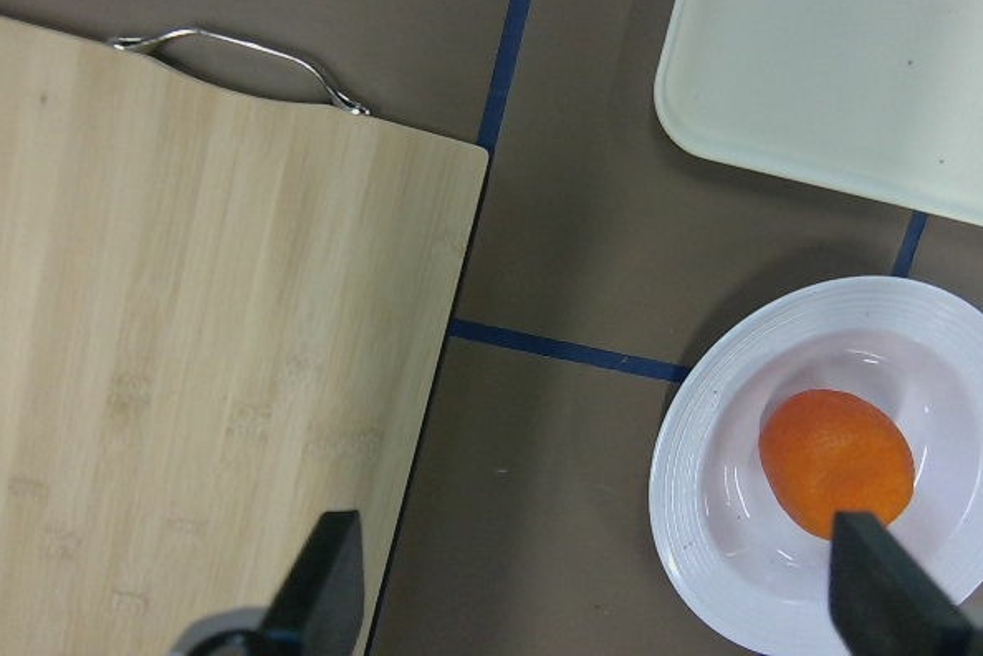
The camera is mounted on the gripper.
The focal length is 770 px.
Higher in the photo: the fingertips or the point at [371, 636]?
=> the fingertips
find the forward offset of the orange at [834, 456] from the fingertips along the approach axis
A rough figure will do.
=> 0.21 metres
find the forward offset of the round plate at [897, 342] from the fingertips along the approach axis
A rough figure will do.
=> 0.26 metres
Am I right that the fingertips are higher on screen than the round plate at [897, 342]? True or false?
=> false
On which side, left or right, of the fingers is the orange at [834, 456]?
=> right
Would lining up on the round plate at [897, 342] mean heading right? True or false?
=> true
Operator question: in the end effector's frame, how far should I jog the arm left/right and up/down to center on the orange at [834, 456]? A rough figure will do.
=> right 0.14 metres / down 0.06 metres
